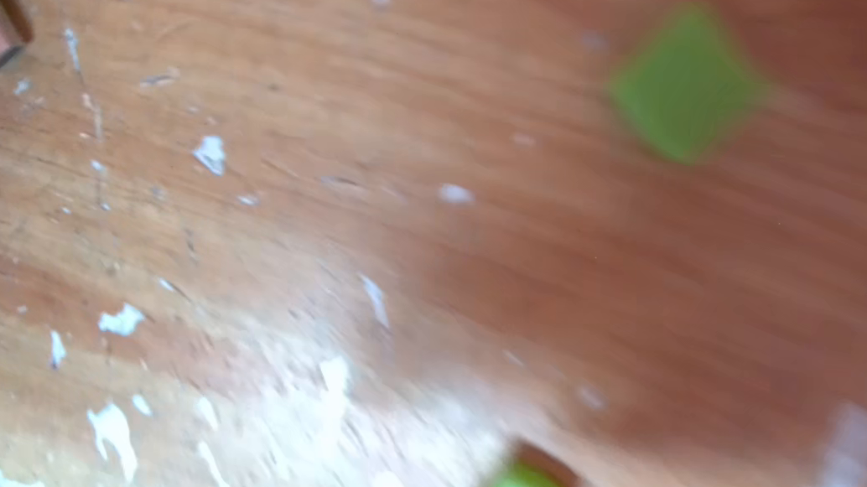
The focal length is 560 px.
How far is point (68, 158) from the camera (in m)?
0.122
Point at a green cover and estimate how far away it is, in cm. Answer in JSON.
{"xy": [687, 85], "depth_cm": 8.9}
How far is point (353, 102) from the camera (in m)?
0.107
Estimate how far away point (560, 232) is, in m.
0.106
